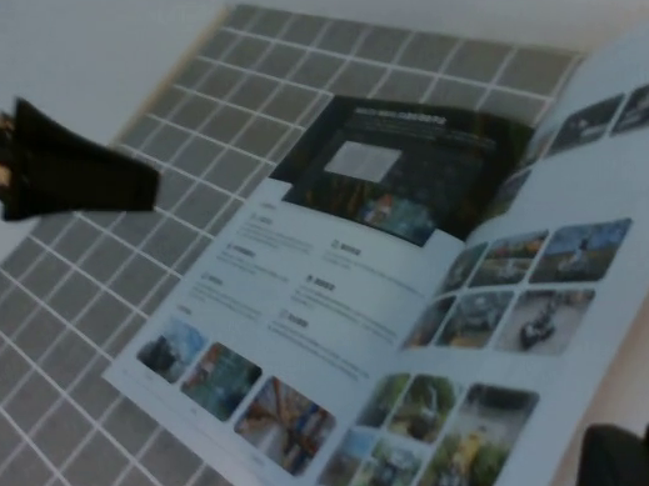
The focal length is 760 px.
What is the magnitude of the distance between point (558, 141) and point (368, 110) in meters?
0.229

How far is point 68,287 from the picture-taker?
0.629 metres

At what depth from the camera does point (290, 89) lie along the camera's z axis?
66.5 cm

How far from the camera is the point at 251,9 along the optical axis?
77.3 cm

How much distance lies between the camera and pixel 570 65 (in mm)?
540

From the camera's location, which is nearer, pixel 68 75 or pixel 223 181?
pixel 223 181

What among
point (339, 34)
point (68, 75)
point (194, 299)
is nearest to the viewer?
point (194, 299)

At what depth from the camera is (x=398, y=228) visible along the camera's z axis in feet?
1.627

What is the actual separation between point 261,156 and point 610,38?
0.275m

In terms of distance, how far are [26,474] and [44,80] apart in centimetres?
50.4

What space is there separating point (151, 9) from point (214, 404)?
547 millimetres

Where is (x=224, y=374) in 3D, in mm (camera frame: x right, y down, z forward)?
(-64, 85, 486)

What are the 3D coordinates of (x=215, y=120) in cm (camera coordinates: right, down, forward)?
(-9.7, -10.9, 68.5)

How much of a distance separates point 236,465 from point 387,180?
0.714 feet

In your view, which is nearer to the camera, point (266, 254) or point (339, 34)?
point (266, 254)

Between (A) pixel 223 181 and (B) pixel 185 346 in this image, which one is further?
(A) pixel 223 181

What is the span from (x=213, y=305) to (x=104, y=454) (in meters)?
0.122

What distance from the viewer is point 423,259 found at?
18.56 inches

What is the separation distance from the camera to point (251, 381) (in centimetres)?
47.0

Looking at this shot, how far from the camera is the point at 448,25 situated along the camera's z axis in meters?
0.618

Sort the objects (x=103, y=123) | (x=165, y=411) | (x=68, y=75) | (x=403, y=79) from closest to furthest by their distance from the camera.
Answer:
(x=165, y=411) → (x=403, y=79) → (x=103, y=123) → (x=68, y=75)

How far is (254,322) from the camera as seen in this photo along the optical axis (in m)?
0.503

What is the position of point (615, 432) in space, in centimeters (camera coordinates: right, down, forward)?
(4.2, 2.8, 10.9)
